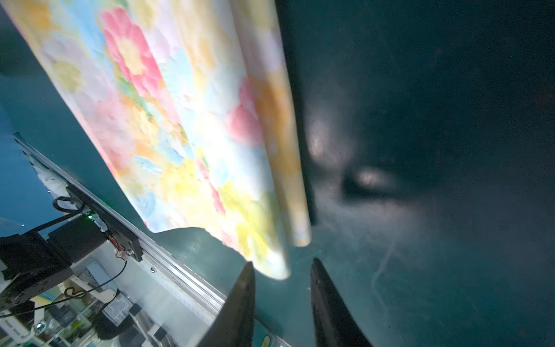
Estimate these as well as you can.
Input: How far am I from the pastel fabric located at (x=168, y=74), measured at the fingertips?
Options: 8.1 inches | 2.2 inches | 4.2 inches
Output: 4.2 inches
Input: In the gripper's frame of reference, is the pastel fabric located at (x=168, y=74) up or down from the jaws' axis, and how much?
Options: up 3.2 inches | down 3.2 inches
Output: up 3.2 inches
